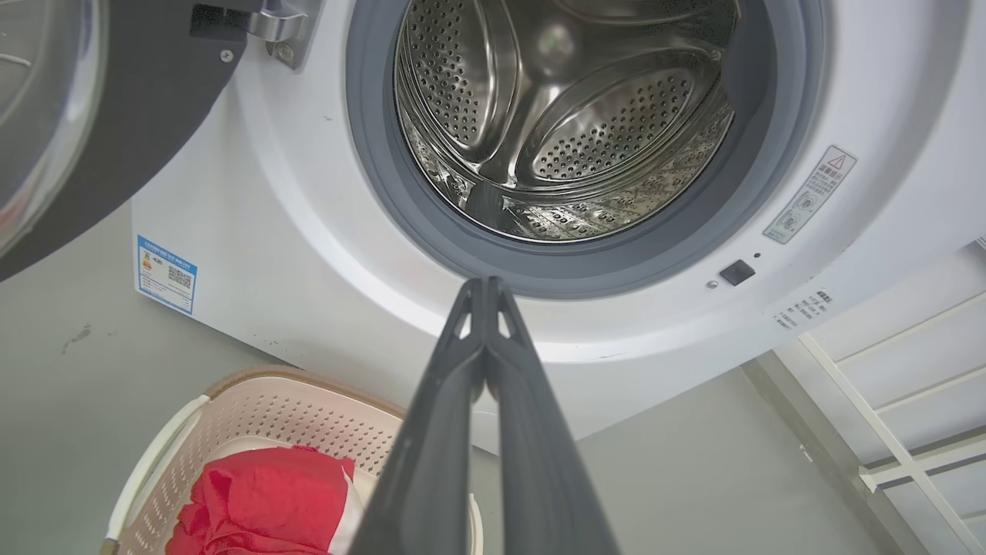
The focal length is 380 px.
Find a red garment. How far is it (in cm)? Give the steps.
Position in the image: (265, 507)
Edges: (192, 500), (350, 500)
Apparent span = 350 − 192 = 158 px
True span ≈ 14.6 cm
Distance from the camera = focal length × true span / apparent span = 380 × 14.6 / 158 = 35.1 cm
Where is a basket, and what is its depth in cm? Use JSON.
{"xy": [275, 405], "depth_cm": 42.7}
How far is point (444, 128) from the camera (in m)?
0.699
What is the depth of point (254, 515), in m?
0.341
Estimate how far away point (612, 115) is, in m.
0.656
